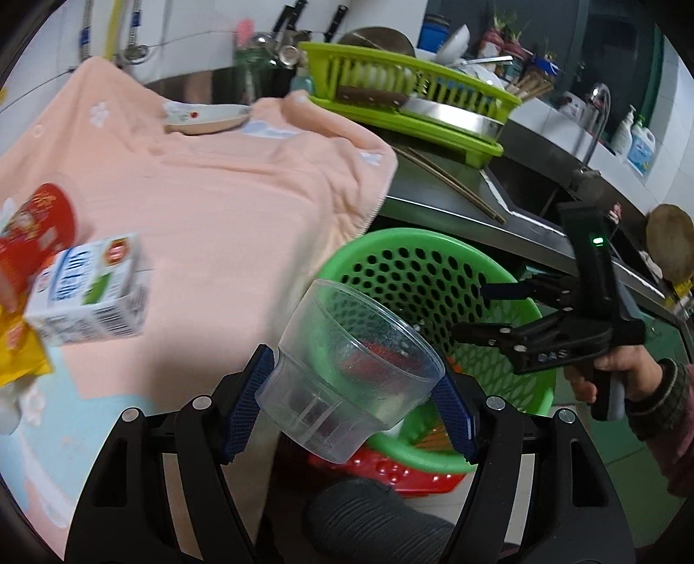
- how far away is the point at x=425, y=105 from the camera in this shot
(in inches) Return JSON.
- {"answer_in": 14.8}
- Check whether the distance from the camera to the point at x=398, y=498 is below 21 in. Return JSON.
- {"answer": true}
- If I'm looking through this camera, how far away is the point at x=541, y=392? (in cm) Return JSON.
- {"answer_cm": 19.8}
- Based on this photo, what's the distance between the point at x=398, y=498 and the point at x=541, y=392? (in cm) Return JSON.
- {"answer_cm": 18.9}
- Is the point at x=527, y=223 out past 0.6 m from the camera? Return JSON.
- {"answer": false}
